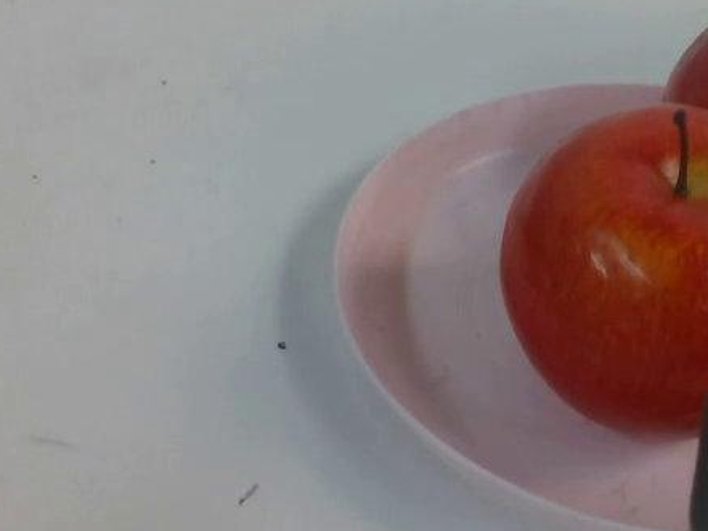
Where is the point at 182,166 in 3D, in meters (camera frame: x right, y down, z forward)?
(-0.061, -0.035, 0.348)

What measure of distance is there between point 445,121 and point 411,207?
0.112 feet

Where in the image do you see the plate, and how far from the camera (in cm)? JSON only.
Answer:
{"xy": [432, 289], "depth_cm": 29.1}

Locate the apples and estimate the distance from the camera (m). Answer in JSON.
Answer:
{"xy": [670, 263], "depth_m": 0.196}

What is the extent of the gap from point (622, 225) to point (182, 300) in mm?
146

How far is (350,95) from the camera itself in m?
0.376

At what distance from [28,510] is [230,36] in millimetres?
232

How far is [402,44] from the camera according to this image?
0.402 m

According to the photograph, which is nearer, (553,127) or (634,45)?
(553,127)

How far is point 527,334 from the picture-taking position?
0.743 ft

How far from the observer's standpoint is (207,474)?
25.1 centimetres

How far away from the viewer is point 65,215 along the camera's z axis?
332mm

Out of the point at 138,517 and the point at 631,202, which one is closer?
the point at 631,202

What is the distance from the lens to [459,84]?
0.378 m

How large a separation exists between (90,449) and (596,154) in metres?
0.150

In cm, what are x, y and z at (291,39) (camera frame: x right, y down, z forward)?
(-2.6, -9.5, 40.9)

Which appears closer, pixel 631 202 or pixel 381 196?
pixel 631 202

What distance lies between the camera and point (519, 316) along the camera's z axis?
228 millimetres

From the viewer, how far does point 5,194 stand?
13.45 inches
